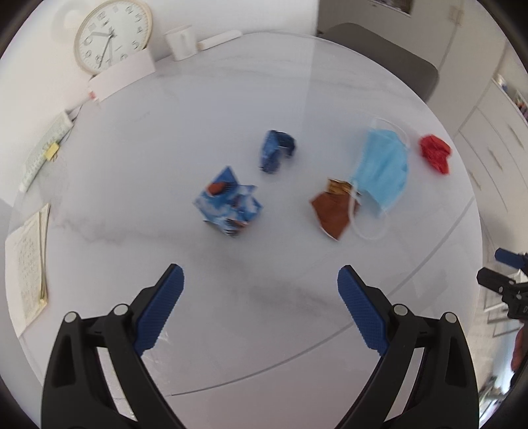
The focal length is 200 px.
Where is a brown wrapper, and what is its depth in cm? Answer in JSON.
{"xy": [333, 210], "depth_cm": 21.4}
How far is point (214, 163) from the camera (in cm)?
26.2
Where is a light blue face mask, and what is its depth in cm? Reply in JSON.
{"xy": [381, 168], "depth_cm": 20.8}
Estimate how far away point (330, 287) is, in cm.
19.6
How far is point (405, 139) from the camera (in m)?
0.279
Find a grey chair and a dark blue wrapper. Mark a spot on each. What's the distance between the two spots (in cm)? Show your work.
Grey chair: at (396, 69), depth ~ 38.4 cm
Dark blue wrapper: at (276, 154), depth ~ 23.5 cm
Gap across the image ~ 52.8 cm
Depth gap = 38.4 - 23.5 = 14.9 cm
Distance = sqrt(gap across the image**2 + depth gap**2) = sqrt(52.8**2 + 14.9**2) = 54.9 cm
